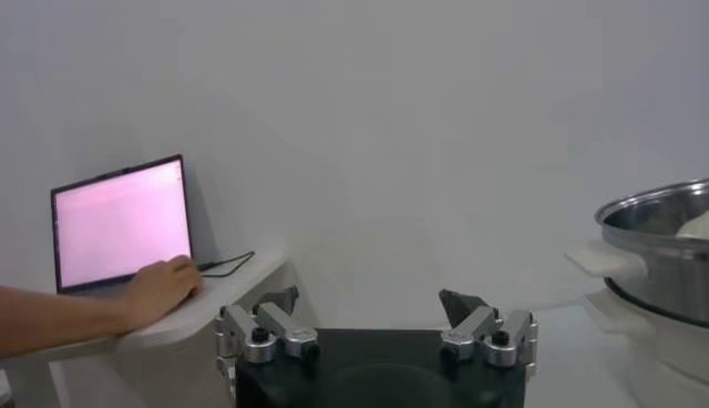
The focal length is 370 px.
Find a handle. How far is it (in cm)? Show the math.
Location: (604, 261)
Edge pixels: (574, 249), (643, 277)
Size in pixels = sqrt((643 - 574)^2 + (277 - 249)^2) = 74 px
True size ≈ 6.9 cm
Depth = focal length * true size / size in pixels = 370 * 6.9 / 74 = 34.5 cm
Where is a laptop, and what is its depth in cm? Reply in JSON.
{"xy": [119, 212], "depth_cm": 77.5}
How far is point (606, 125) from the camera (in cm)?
60.9
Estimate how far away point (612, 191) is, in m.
0.62
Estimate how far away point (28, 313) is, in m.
0.38
